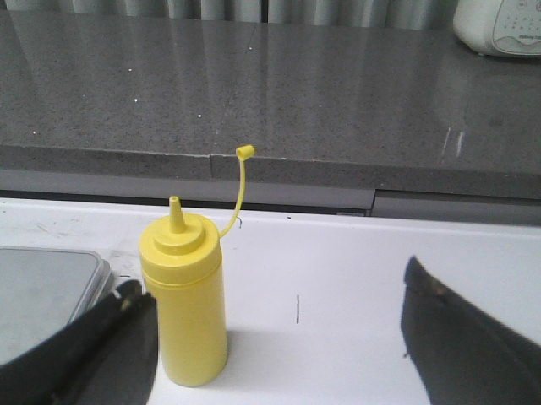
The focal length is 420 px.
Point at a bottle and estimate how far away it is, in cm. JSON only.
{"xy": [179, 245], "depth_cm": 29.6}
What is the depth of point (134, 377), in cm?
10.1
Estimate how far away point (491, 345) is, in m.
0.076
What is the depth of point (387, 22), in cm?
105.4
